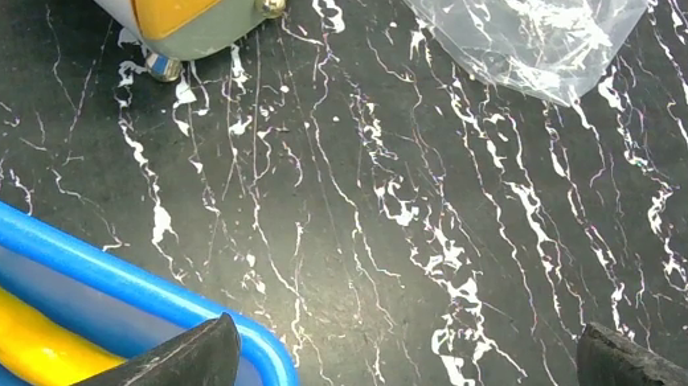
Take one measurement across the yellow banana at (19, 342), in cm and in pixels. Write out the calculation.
Physical size ≈ 3.5 cm
Edges: (4, 365), (40, 311)
Apparent size = √((40 − 4)² + (365 − 311)²) = 65 px
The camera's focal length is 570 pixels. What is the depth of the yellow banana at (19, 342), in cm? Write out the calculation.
Depth = focal length × physical size / apparent size = 570 × 3.5 / 65 = 30.7 cm
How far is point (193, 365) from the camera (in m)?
0.120
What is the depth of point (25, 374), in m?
0.325
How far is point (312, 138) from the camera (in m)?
0.476
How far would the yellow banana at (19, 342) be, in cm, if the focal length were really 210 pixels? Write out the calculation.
Depth = focal length × physical size / apparent size = 210 × 3.5 / 65 = 11.3 cm
